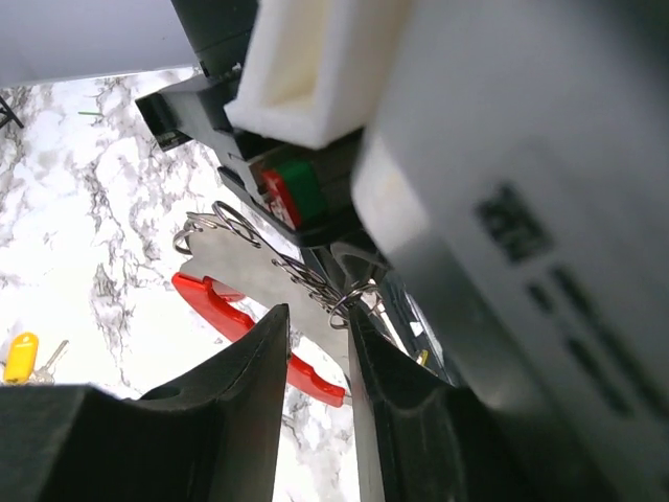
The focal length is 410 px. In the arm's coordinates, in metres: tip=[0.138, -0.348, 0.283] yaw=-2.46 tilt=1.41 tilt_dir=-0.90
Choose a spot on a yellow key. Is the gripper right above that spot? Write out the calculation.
Yellow key: at (22, 356)
Spot straight below the gripper: (304, 423)
Gap right in the picture ~ -0.260 m
Gap up in the picture ~ 0.050 m
Picture right, in the arm's axes = (cos(yaw), sin(yaw)) = (cos(-2.46), sin(-2.46)) = (-0.777, -0.630)
Picture up, in the arm's axes = (-sin(yaw), cos(yaw)) = (0.630, -0.777)
Move = gap right * picture right + gap up * picture up = -0.260 * (-0.777, -0.630) + 0.050 * (0.630, -0.777) = (0.234, 0.125) m
New position = tip + move = (0.138, -0.348) + (0.234, 0.125) = (0.372, -0.223) m
Distance to move = sqrt(0.234**2 + 0.125**2) = 0.265 m
Lined up (within 0.02 m)? 0.265 >= 0.02, so no
